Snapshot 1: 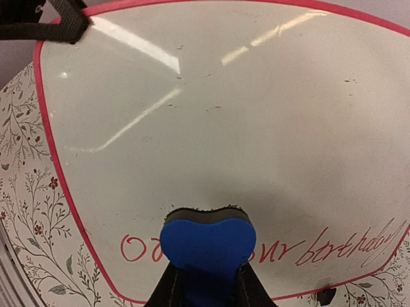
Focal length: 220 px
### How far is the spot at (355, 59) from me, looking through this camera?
0.106 m.

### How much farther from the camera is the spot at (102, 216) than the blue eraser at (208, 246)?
0.070 m.

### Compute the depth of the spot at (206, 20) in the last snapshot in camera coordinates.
0.100 m.

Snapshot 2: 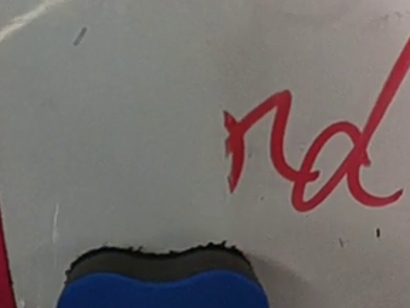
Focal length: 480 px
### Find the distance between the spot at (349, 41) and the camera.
0.079 m.

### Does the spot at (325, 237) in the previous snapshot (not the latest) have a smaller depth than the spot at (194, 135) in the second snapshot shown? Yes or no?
No.

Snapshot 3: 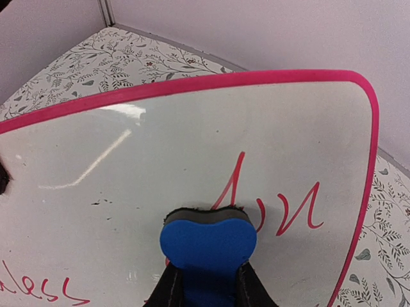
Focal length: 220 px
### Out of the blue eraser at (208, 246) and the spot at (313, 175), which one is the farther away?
The spot at (313, 175).

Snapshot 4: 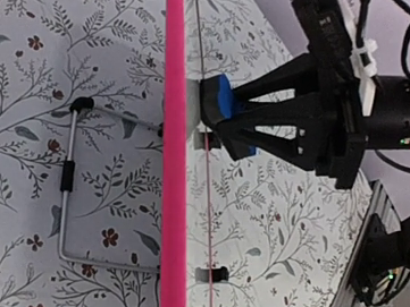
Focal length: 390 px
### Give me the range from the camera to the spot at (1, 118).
0.291 m.

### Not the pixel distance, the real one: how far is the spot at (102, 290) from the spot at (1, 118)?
0.167 m.

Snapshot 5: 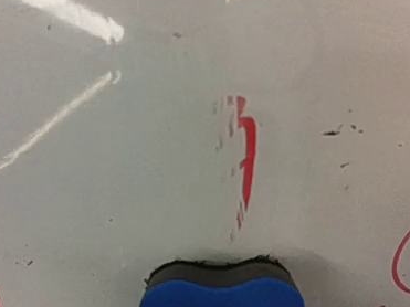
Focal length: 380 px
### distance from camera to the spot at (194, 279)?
0.078 m.

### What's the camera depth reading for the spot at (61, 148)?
0.077 m.

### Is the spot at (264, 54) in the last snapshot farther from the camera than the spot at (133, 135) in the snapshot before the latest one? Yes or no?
No.

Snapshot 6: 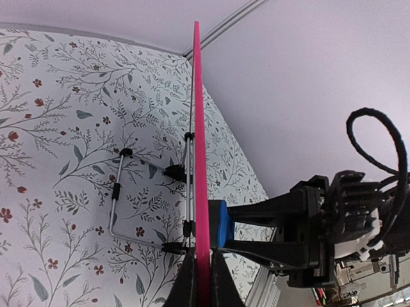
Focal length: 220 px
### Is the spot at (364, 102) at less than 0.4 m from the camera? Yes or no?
No.

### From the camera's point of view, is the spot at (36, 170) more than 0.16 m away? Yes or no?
Yes.

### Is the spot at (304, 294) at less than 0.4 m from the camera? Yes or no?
No.

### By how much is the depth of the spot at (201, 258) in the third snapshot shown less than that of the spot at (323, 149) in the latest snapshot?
0.606 m.

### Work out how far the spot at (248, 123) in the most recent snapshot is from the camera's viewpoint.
0.796 m.

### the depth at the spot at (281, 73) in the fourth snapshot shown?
0.278 m.

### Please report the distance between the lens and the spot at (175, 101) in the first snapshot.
0.118 m.

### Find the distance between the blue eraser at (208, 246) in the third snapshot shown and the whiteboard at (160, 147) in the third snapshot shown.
0.044 m.

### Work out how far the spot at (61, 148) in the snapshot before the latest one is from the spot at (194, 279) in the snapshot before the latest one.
0.040 m.

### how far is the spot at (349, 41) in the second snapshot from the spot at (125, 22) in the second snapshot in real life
0.038 m.

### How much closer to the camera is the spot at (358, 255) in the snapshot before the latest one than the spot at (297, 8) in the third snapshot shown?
0.197 m.

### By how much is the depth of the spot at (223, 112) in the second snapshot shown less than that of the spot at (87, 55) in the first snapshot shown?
0.021 m.

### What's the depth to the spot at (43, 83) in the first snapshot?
0.107 m.

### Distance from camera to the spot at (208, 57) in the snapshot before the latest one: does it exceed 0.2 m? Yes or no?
No.

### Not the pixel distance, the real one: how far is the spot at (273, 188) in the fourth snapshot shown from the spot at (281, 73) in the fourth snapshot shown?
0.256 m.

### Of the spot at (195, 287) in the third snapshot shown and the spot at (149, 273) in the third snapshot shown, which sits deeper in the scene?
The spot at (149, 273) in the third snapshot shown.

